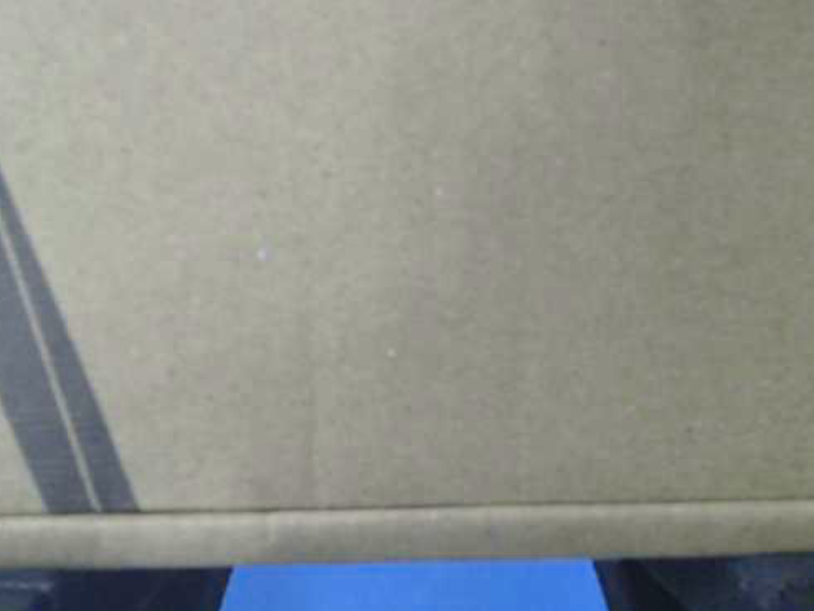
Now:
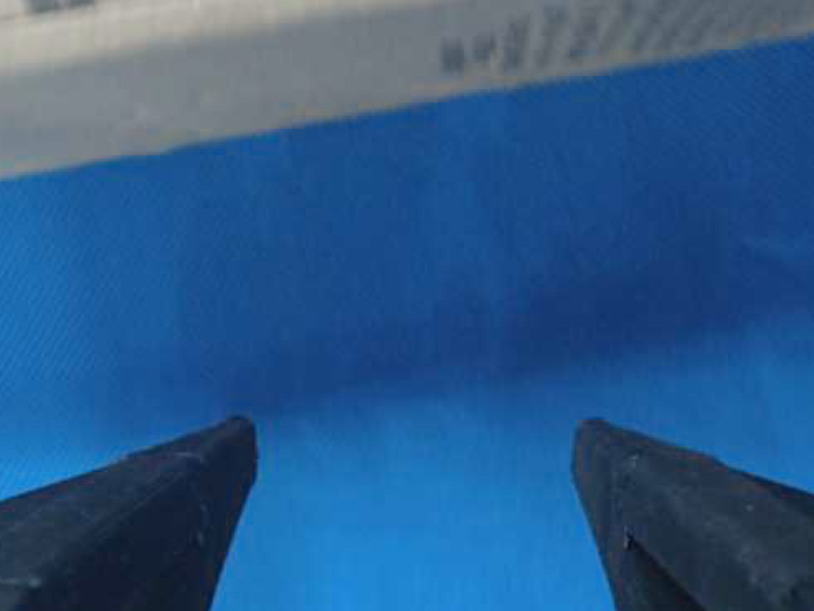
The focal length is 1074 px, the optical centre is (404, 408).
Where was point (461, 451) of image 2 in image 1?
[429, 604]
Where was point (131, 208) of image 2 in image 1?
hidden
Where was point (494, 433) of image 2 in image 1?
[455, 595]
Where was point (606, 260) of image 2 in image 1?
hidden
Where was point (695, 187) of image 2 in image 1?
hidden
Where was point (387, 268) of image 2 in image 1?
hidden
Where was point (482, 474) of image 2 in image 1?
out of view
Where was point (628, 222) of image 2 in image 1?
hidden
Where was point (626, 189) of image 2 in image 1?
hidden
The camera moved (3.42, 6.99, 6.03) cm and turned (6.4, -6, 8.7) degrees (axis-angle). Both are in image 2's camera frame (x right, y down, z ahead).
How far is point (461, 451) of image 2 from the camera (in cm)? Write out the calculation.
Same point in image 1: (429, 604)
Lens distortion: small
With the camera's turn undone = (429, 604) rotated by (-6.4, 6, -8.7) degrees = (584, 718)
Disparity in y = 718 - 451 = 267 px
Pixels from centre = 718 - 408 = 310 px
Depth = (focal length * move down - pixels from centre * move ahead) / disparity = (1074 * 6.99 - 310 * 6.03) / 267 = (7507.26 - 1869.3) / 267 = 5637.96 / 267 = 21.1 cm
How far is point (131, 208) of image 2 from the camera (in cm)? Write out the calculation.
Same point in image 1: hidden, so can't triangulate
Depth: about 20.9 cm
